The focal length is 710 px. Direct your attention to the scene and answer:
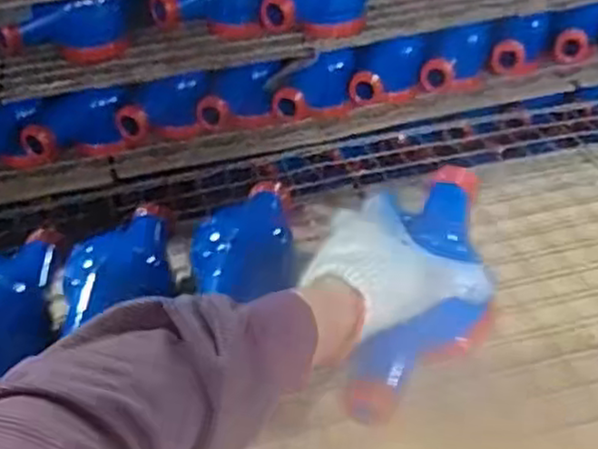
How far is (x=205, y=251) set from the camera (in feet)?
1.973

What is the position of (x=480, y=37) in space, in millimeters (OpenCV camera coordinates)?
(235, -236, 966)

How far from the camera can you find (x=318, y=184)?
2.726ft

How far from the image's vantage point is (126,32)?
2.947ft

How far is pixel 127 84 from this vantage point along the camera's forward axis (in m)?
0.859

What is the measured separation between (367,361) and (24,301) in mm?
304

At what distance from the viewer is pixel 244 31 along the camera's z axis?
904 mm

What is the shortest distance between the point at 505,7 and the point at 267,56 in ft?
1.048

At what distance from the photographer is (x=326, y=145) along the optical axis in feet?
3.016

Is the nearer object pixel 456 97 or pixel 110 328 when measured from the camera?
pixel 110 328

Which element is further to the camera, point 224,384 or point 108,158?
point 108,158

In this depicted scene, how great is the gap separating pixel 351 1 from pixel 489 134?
0.233m

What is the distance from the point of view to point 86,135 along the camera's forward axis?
0.866 metres

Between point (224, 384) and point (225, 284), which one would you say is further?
point (225, 284)

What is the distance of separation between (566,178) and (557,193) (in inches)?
1.41

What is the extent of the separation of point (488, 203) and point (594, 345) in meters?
0.226

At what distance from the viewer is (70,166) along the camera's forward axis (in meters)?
0.870

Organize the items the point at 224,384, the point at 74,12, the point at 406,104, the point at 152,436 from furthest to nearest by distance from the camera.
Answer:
the point at 406,104, the point at 74,12, the point at 224,384, the point at 152,436

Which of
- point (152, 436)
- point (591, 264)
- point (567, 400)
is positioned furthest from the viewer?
point (591, 264)

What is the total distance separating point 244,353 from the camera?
0.340 metres

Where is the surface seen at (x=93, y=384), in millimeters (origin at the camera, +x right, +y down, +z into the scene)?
(-84, 65, 283)

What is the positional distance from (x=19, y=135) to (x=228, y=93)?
25.9cm

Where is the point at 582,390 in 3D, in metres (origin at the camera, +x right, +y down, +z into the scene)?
(0.221, 0.130, 0.539)
